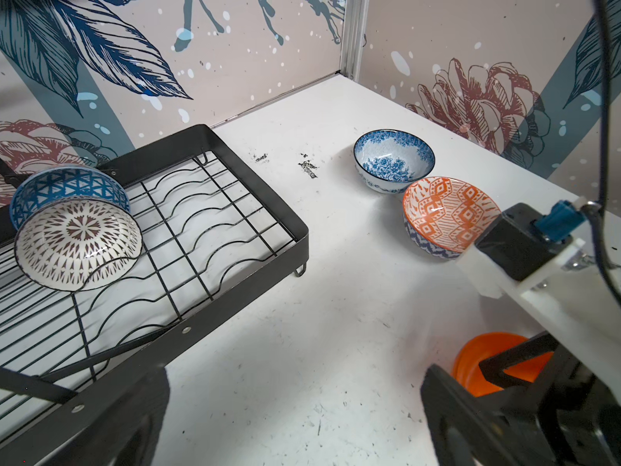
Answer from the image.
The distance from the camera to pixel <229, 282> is 0.31 meters.
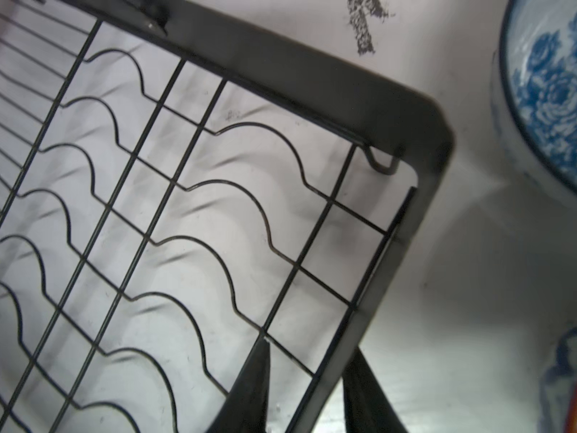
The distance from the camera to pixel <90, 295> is 0.18 meters.
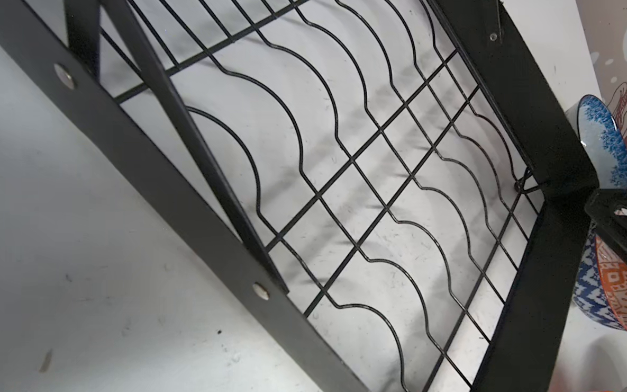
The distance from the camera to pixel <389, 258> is 0.24 meters.
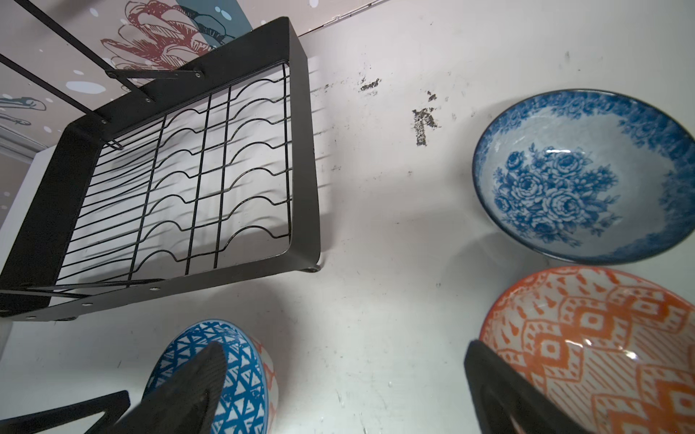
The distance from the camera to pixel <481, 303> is 0.20 meters.
